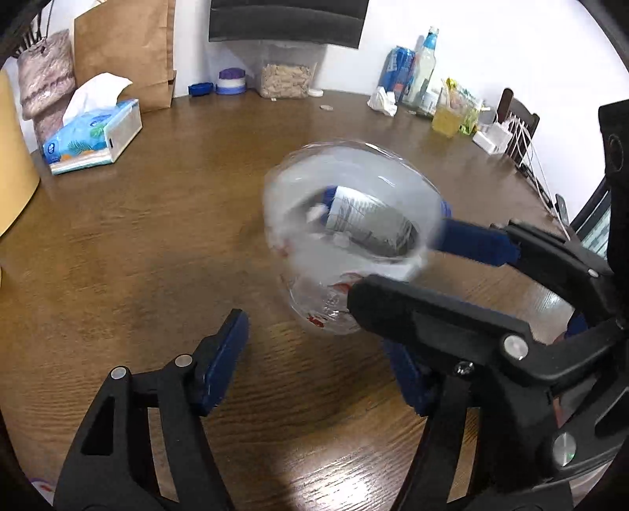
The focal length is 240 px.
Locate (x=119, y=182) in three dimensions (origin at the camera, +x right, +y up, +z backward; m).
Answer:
(-0.208, 0.073, -0.193)

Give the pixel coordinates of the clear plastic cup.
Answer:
(349, 235)

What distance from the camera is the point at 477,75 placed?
0.52m

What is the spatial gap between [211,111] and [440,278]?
0.39 meters

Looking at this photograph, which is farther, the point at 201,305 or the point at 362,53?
the point at 362,53

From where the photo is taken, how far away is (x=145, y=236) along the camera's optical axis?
0.16 meters

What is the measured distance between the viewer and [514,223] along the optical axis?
0.343 feet

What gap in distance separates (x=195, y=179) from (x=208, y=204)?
4.3 cm

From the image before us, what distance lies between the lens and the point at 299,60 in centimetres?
34.0

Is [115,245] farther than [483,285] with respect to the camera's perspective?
No

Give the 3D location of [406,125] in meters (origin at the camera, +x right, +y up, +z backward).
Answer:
(0.194, 0.255, -0.421)

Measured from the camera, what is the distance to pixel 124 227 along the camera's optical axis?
162 millimetres

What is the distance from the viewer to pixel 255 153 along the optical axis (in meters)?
0.25

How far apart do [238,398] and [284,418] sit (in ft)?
0.09

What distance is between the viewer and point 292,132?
300mm

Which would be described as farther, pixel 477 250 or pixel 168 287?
pixel 168 287

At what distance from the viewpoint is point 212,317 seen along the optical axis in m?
0.14

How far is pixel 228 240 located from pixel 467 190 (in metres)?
0.34
